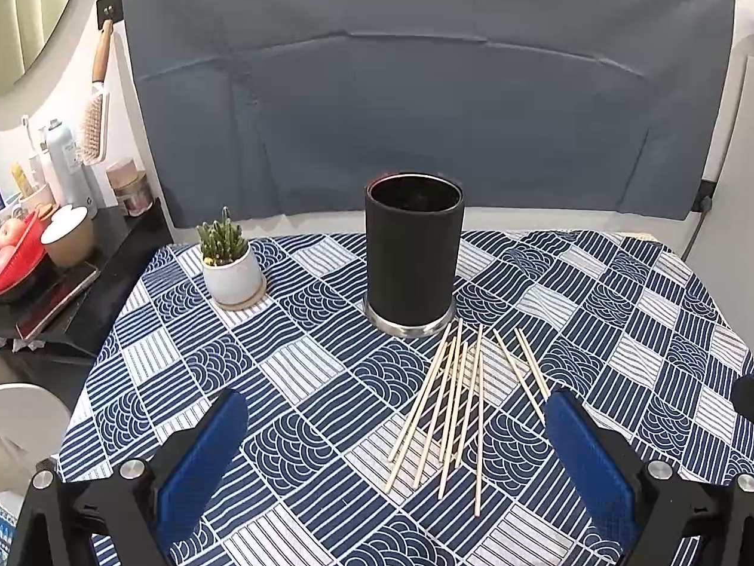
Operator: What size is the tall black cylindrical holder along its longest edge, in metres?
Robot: 0.196
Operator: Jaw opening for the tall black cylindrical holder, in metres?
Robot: 0.100
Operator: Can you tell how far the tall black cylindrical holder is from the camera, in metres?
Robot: 0.346
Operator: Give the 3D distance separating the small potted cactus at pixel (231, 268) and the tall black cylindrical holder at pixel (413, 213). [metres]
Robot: 0.241
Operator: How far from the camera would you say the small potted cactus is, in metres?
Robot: 0.429
